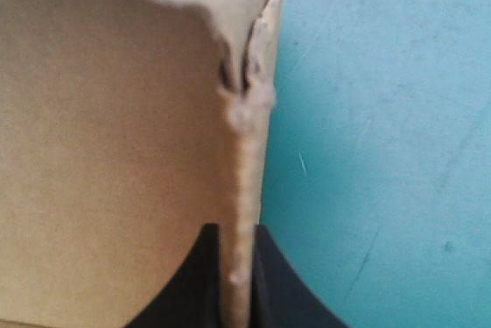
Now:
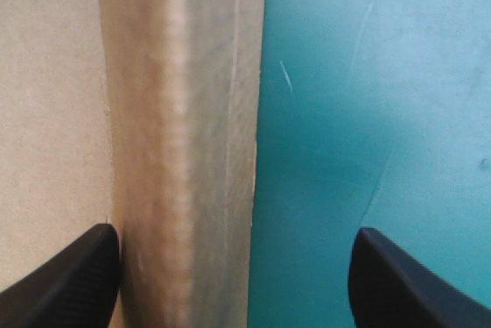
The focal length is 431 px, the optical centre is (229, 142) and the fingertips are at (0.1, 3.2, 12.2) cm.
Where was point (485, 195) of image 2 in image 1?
[448, 269]
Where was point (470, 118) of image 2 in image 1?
[438, 210]
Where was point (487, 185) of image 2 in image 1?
[449, 263]
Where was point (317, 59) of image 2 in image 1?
[326, 153]
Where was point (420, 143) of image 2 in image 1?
[401, 225]
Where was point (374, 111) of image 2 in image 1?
[367, 197]
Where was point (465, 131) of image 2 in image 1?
[434, 219]
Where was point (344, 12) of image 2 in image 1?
[349, 123]
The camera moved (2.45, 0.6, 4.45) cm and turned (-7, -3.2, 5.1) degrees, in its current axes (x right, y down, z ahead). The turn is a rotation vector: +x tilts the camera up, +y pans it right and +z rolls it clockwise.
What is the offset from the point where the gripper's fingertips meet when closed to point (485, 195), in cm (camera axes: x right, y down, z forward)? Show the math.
In image 1: (448, 269)
Lens distortion: small
Corrected for the turn = (448, 269) rotated by (7, 3.2, -5.1) degrees = (481, 196)
Disparity in x = 481 − 485 = -4 px, too small to triangulate
Depth by eye ≈ 15.3 cm
Right of the camera ≈ 8.9 cm
Down from the camera ≈ 1.8 cm
Offset = (right, down, depth) − fingertips = (8.9, 1.8, 15.3) − (0.1, 3.2, 12.2) = (8.8, -1.4, 3.1) cm
Between the fingers? no
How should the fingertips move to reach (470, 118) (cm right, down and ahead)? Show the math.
In image 1: (438, 210)
Lens distortion: small
Corrected for the turn = (438, 210) rotated by (7, 3.2, -5.1) degrees = (469, 138)
Disparity in y = 138 − 118 = 20 px
Pixels from centre = 138 − 142 = -4 px
Depth = (focal length × move down − pixels from centre × move ahead) / disparity = (431 × 0.6 − (-4) × 4.45) / 20 = (258.6 − (-17.8)) / 20 = 276.4 / 20 = 13.8 cm
Right of the camera = (x − centre x) × depth / focal length = (470 − 229) × 13.8 / 431 = 7.7 cm
Down from the camera = (y − centre y) × depth / focal length = (118 − 142) × 13.8 / 431 = -0.8 cm
Offset = (right, down, depth) − fingertips = (7.7, -0.8, 13.8) − (0.1, 3.2, 12.2) = (7.6, -4.0, 1.6) cm
Between the fingers? no
